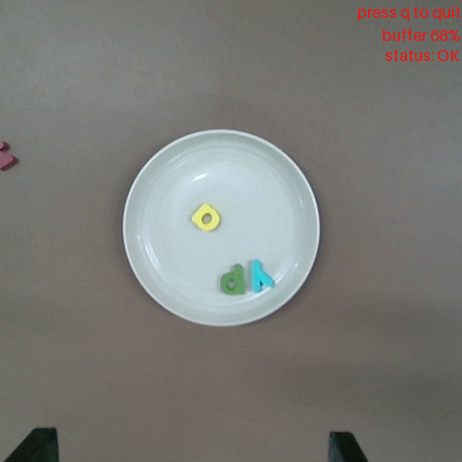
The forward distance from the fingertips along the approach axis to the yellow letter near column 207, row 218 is 0.33 metres.
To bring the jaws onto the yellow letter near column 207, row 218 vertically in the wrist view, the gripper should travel 0.08 metres up.
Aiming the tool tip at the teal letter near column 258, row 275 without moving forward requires 0.05 metres right and 0.02 metres up.
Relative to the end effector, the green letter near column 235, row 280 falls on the right.
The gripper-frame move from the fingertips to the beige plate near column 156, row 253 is 0.06 metres left, 0.04 metres up and 0.33 metres forward.
